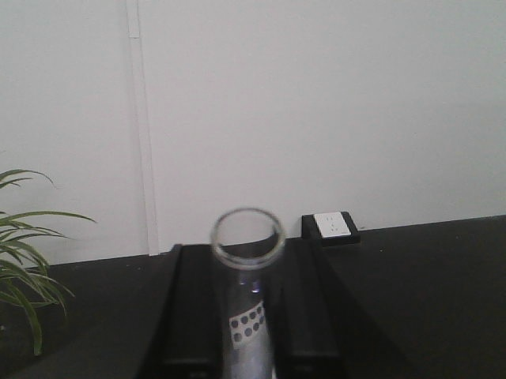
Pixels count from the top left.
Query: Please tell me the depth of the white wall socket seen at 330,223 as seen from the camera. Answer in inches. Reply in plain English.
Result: Roughly 44.1in from the viewpoint.
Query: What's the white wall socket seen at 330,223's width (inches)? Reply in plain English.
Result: Looks like 3.2in.
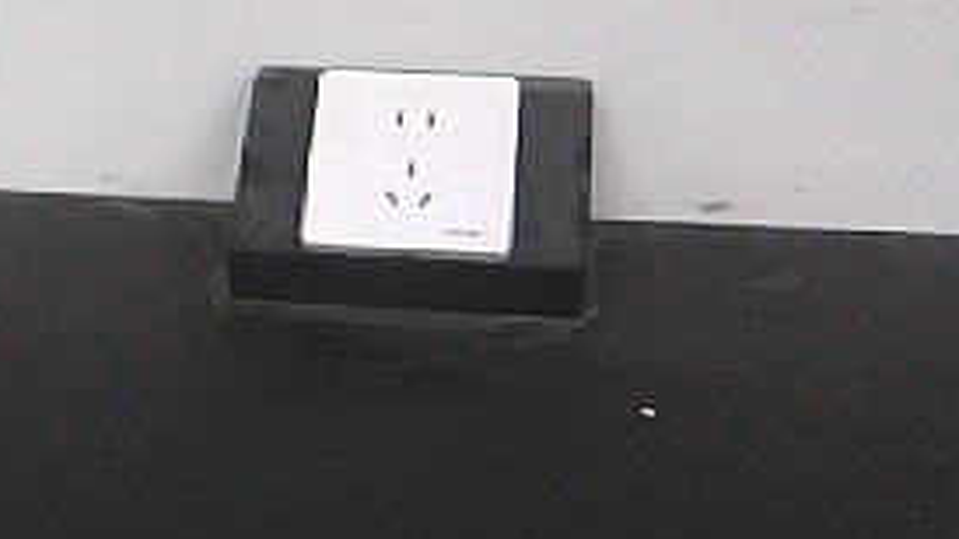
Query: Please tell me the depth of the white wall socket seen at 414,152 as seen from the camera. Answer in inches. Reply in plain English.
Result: Roughly 27.9in from the viewpoint.
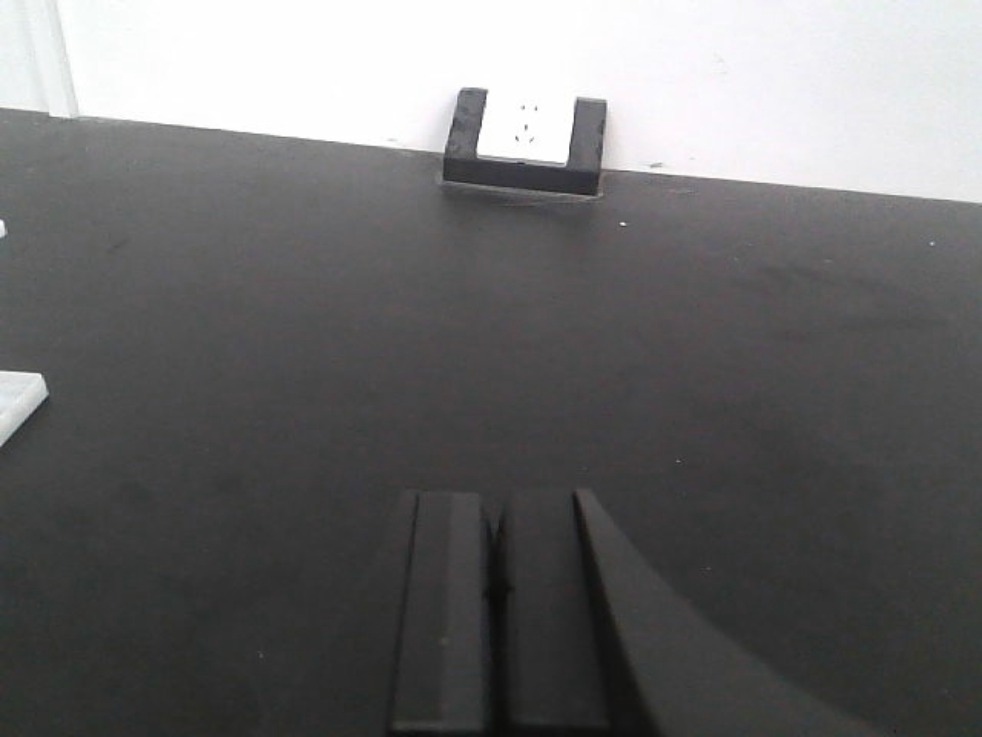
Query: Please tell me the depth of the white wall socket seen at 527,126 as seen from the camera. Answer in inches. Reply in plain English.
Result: Roughly 28.1in from the viewpoint.
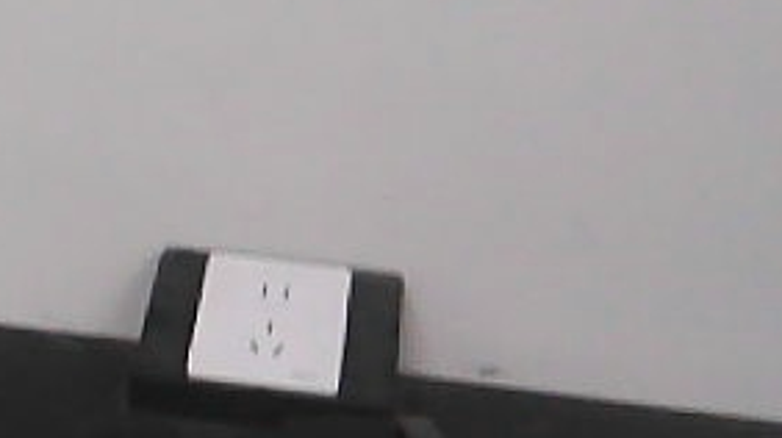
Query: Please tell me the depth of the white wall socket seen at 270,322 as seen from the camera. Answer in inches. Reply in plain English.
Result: Roughly 30.5in from the viewpoint.
